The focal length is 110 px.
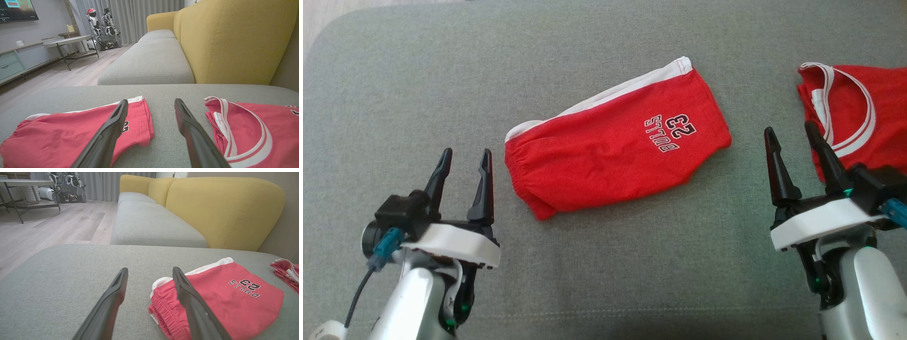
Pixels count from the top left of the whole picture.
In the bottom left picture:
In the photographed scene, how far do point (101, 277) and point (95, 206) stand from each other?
9.096 ft

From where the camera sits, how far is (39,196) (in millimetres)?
2354

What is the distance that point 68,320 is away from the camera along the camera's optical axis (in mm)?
177

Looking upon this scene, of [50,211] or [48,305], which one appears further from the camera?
[50,211]

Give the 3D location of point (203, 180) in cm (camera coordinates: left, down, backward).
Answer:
(-40.7, -60.8, -83.9)

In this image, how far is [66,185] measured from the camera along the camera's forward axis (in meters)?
2.46

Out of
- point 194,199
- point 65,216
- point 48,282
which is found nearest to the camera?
point 48,282

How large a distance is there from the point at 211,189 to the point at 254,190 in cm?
27.1

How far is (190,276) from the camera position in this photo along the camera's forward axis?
9.33 inches

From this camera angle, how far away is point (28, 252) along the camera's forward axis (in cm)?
89.4

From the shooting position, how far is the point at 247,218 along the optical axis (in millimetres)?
554

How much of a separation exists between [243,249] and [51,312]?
2.893ft

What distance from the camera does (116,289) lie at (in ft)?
0.26

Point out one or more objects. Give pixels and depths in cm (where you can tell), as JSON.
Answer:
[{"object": "table", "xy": [23, 182]}, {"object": "shorts", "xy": [222, 297], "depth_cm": 20.9}]

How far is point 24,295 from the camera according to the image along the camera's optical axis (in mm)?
206

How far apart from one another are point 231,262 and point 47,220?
2083mm

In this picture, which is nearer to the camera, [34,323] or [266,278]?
[34,323]

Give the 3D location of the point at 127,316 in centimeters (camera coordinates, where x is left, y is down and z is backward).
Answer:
(3.7, 9.5, -19.2)
